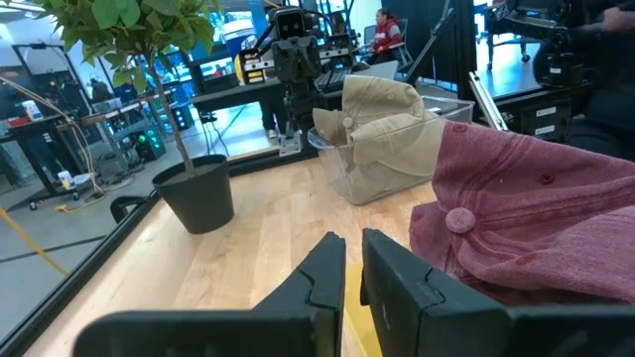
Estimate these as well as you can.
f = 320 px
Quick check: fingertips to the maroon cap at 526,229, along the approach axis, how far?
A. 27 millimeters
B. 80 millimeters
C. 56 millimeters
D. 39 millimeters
B
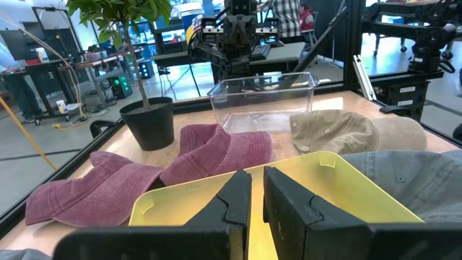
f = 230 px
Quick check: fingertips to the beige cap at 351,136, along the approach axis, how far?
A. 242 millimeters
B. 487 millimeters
A
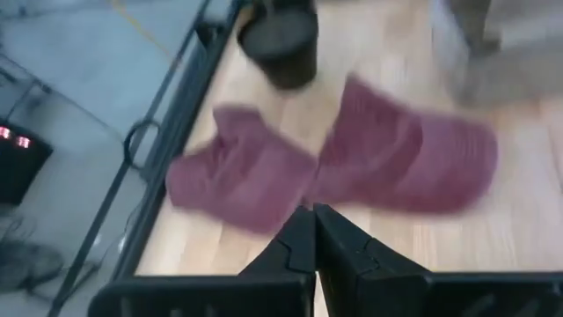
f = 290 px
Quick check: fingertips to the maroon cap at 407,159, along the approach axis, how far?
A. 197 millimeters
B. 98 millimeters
A
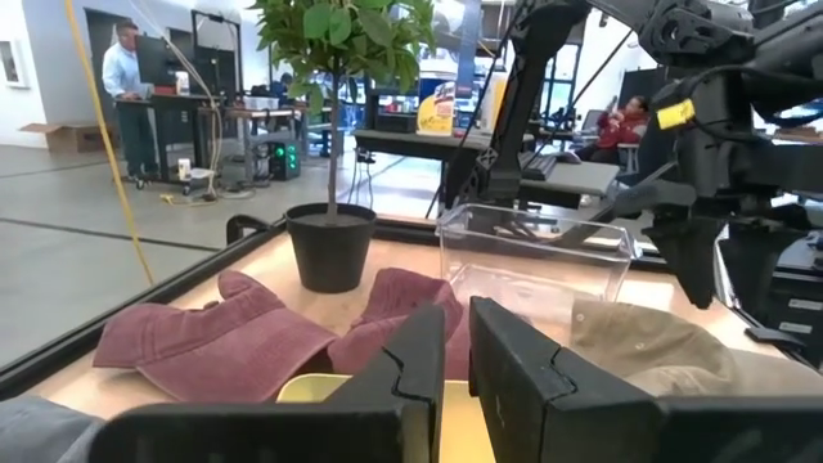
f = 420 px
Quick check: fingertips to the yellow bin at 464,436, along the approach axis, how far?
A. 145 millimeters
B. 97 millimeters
A
